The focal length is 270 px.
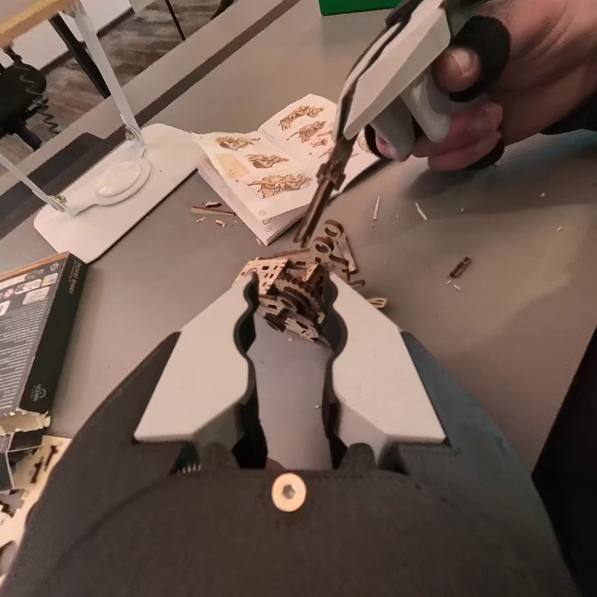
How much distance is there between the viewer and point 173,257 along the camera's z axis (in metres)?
0.27

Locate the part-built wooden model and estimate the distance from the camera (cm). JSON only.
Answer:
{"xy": [289, 295], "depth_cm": 15.4}

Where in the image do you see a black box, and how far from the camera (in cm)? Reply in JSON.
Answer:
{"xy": [12, 330], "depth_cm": 22.9}

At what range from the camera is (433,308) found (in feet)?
0.63

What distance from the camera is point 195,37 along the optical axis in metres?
0.56

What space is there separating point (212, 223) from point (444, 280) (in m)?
0.22

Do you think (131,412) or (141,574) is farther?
(131,412)

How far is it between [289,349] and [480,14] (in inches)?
8.80

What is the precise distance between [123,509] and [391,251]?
217 millimetres

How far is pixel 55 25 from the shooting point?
52.12 inches

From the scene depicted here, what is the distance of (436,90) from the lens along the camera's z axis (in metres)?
0.15

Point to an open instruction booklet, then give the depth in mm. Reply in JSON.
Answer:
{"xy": [265, 161], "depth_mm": 288}

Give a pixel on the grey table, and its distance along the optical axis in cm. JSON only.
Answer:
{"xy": [476, 348], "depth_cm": 17.4}

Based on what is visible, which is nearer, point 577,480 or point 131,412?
point 131,412

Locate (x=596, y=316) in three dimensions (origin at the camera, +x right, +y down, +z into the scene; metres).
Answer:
(0.178, 0.011, 0.168)

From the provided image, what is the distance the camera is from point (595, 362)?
15.8cm

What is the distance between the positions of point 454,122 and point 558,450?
0.20 metres

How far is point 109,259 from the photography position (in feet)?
0.95

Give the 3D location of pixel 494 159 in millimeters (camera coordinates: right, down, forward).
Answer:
(149, -107, 215)

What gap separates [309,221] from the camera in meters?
0.14
